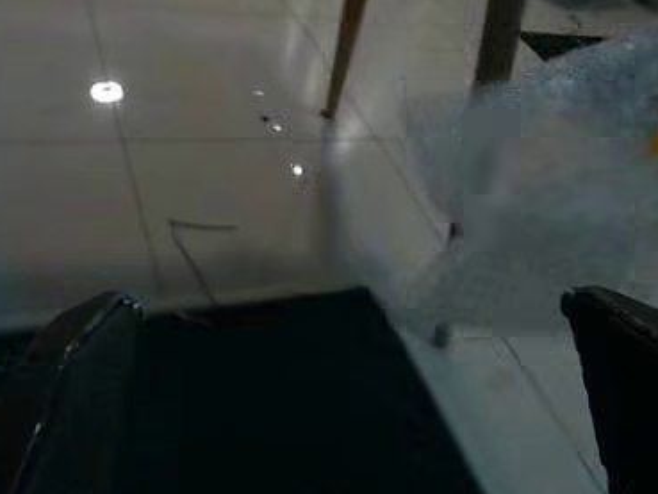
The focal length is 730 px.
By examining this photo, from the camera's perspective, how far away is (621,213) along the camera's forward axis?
31.2 centimetres

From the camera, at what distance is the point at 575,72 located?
1.049ft

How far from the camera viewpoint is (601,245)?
0.322 metres

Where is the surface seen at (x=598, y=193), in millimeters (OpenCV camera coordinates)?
(114, -23, 312)

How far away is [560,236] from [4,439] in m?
0.284

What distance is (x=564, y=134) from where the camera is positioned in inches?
12.50

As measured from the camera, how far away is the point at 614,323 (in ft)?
0.308

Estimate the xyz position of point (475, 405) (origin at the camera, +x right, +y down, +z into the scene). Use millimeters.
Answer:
(219, 236, 1111)

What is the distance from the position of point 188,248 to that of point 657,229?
94.4 centimetres

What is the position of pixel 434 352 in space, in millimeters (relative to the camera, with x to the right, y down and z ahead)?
(166, 164, 1166)

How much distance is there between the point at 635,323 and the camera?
0.090 m

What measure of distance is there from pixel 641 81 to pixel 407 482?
77.1cm

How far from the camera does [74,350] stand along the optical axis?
8.6 centimetres

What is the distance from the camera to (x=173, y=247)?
1179mm

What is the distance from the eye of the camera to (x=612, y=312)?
95 millimetres
